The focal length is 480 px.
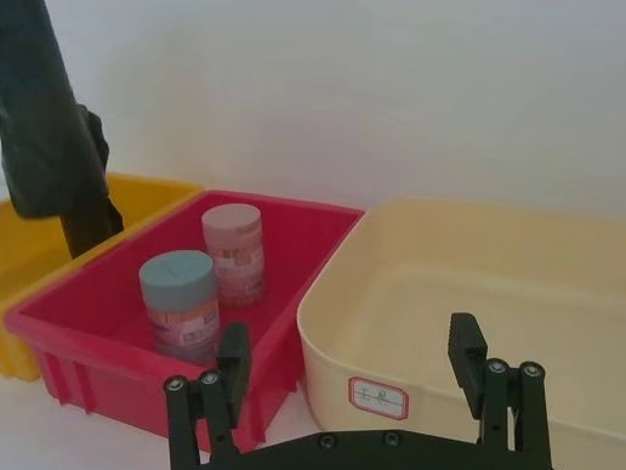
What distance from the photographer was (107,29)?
557mm

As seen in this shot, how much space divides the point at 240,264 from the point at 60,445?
176 mm

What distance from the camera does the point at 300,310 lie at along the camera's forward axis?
0.29 m

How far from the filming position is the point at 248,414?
0.882ft

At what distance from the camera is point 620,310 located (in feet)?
1.33

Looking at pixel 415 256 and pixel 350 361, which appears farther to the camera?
pixel 415 256

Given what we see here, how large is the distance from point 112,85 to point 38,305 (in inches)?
14.02

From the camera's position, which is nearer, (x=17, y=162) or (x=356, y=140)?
(x=17, y=162)

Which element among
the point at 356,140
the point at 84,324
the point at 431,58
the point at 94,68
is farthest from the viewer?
the point at 94,68

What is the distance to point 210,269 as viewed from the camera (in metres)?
0.33

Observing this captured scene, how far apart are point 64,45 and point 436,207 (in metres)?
0.49

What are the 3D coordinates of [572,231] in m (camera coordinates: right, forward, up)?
(0.230, 0.412, 0.003)

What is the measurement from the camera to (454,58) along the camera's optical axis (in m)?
0.43

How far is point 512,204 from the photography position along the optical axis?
0.47m

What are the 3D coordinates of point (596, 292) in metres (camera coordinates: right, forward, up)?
(0.257, 0.419, -0.052)

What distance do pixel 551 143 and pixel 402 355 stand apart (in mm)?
241

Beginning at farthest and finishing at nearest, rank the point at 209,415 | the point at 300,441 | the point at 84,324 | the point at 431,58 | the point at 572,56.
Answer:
the point at 431,58
the point at 572,56
the point at 84,324
the point at 209,415
the point at 300,441

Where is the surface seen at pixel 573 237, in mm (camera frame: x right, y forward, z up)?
(232, 413, -2)

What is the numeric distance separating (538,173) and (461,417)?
30.4 centimetres

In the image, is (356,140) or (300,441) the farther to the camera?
(356,140)

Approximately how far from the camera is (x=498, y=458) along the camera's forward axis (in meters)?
0.11

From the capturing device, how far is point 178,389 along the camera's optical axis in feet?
0.48

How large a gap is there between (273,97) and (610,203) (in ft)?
1.16
